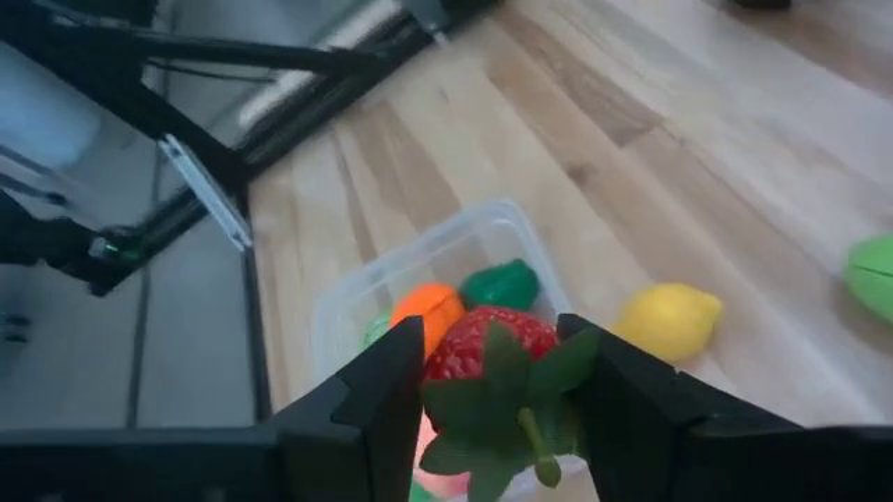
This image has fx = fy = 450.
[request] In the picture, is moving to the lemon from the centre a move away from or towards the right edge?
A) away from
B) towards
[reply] B)
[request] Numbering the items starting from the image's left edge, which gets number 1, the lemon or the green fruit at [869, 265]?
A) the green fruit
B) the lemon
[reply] B)
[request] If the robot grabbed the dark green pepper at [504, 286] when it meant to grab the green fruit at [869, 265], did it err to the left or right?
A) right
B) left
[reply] B)
